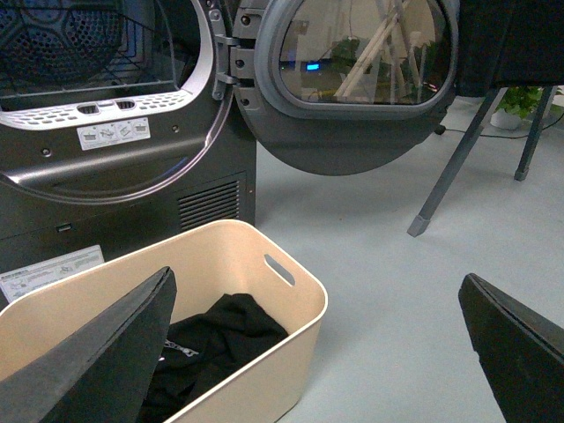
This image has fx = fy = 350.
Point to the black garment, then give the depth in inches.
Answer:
(221, 331), 22.5 inches
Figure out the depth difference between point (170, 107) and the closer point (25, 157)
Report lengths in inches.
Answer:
5.1 inches
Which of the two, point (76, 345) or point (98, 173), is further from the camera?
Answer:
point (98, 173)
